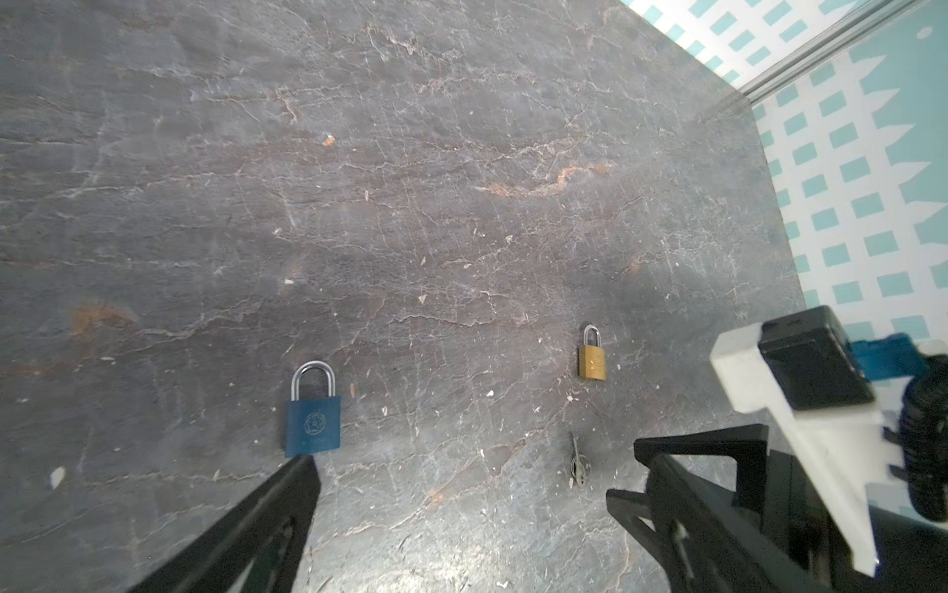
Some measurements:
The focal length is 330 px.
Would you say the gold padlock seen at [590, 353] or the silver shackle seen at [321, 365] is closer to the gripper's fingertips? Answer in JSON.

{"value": "silver shackle"}

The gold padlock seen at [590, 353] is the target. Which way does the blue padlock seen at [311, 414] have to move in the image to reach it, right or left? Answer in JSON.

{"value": "right"}

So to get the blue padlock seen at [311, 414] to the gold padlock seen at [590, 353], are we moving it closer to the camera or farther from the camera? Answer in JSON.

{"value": "farther"}

